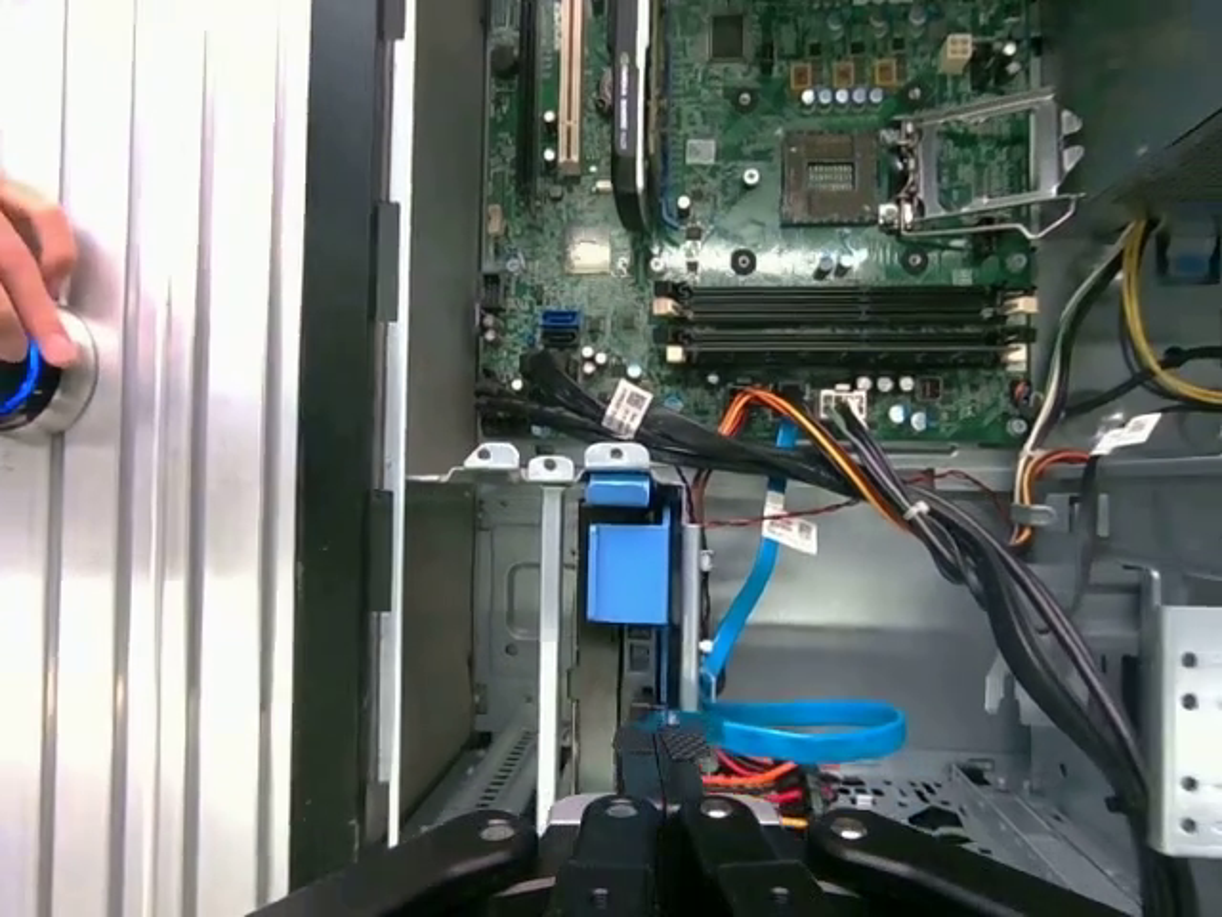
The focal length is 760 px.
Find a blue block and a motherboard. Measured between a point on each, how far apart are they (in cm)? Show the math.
Blue block: pixel (631, 554), depth ≈ 20.2 cm
Motherboard: pixel (701, 176), depth ≈ 34.4 cm
Offset across the image ≈ 16.0 cm
Depth offset = 34.4 − 20.2 = 14.2 cm
Total distance = √(offset across the image² + depth offset²) = √(16.0² + 14.2²) = 21.4 cm
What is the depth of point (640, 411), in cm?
27.3
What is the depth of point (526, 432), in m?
0.349
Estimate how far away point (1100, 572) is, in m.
0.329
